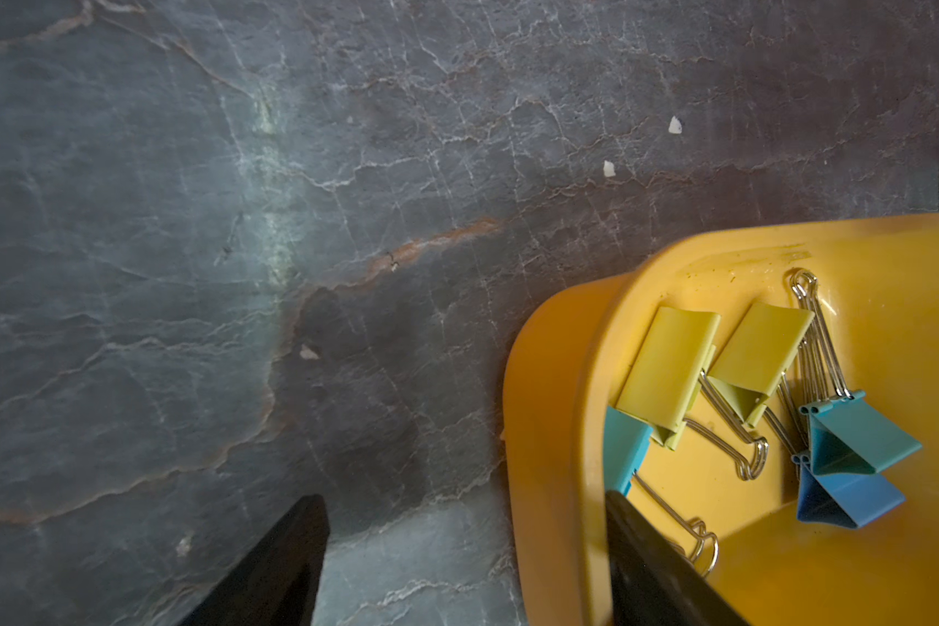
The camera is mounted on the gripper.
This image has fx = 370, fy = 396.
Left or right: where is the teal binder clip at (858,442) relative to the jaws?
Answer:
Right.
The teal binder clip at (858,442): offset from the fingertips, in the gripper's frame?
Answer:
Right by 19.0 cm / down by 4.8 cm / forward by 6.6 cm.
